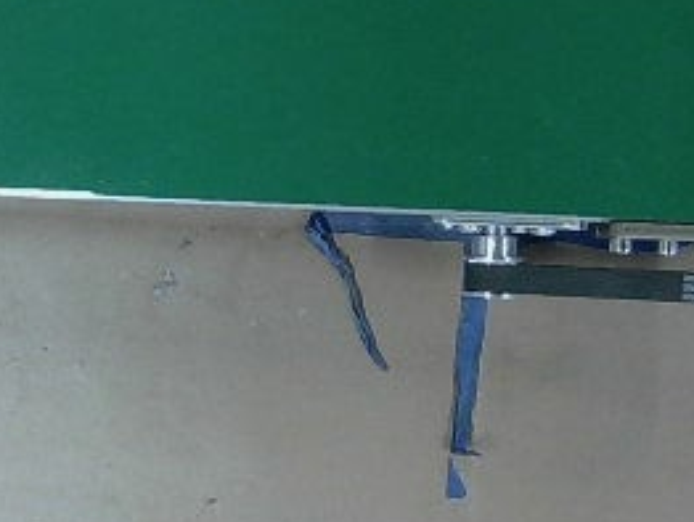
1. Judge whether pixel <679, 279> lies more than 22 centimeters away from the camera. Yes or no?
yes
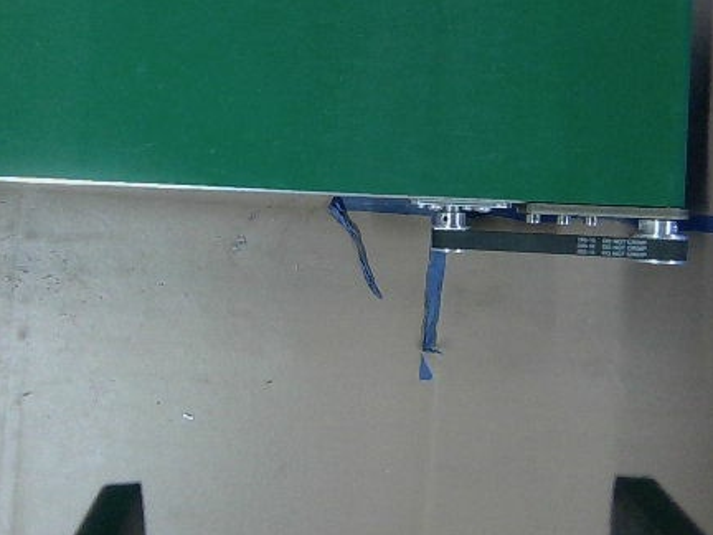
2. Judge whether pixel <91, 491> lies more than 100 centimeters away from the camera. Yes or no?
no
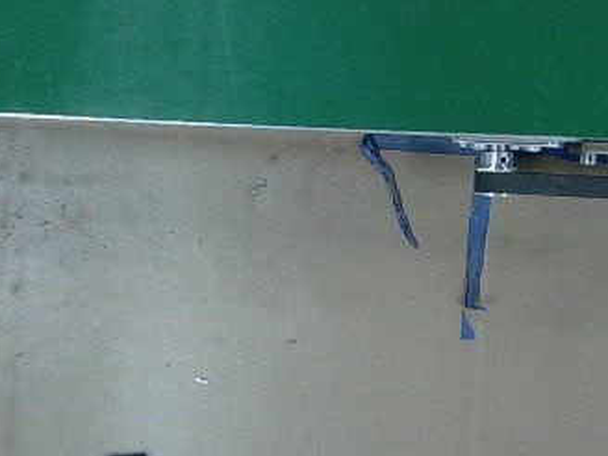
3. Judge whether pixel <558, 151> lies more than 50 centimeters away from the camera. Yes or no?
no
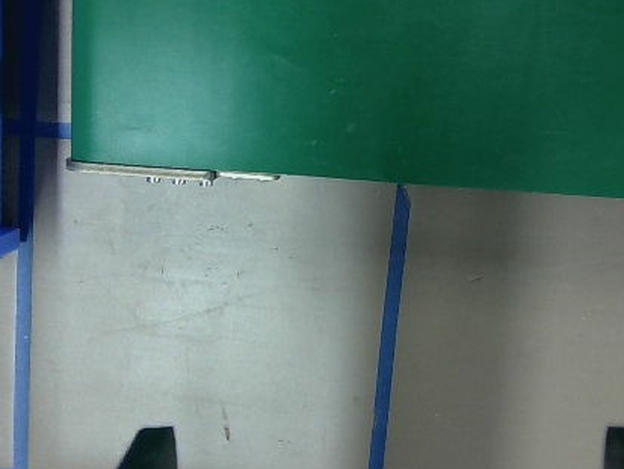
4. Judge whether pixel <455, 53> lies more than 20 centimeters away from the camera. Yes or no?
yes
